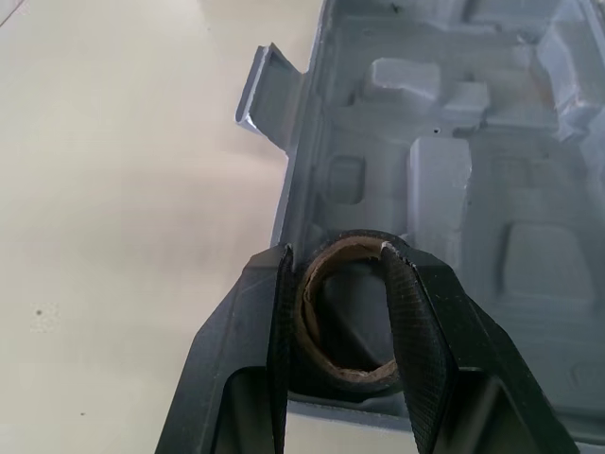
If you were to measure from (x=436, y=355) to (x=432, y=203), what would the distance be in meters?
0.07

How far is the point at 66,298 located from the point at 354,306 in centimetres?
10.1

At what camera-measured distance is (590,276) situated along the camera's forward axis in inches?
4.53

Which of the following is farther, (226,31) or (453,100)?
(226,31)

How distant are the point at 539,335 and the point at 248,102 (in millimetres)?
115

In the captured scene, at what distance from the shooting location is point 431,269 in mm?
76

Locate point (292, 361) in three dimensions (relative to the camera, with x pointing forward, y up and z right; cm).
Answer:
(9.9, -3.6, -0.3)

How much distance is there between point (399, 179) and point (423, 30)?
3.80 inches

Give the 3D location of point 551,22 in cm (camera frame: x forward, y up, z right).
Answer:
(17.5, 9.6, 11.7)

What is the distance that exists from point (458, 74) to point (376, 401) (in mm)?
144

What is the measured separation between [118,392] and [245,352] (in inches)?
3.08

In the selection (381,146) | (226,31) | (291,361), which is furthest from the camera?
(226,31)

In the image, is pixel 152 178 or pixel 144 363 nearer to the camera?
pixel 144 363

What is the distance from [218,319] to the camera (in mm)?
68

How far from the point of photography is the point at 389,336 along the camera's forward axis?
105 mm

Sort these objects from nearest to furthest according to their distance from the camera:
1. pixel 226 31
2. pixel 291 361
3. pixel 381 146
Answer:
pixel 291 361 < pixel 381 146 < pixel 226 31

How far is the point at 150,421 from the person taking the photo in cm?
10.9

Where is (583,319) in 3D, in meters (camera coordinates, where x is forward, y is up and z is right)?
(0.110, -0.028, 0.083)

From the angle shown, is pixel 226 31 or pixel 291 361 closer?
pixel 291 361

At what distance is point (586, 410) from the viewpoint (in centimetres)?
9.8

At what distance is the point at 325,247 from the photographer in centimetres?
11.8

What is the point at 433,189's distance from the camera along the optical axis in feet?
0.41

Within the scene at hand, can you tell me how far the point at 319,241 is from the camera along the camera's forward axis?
12.5cm
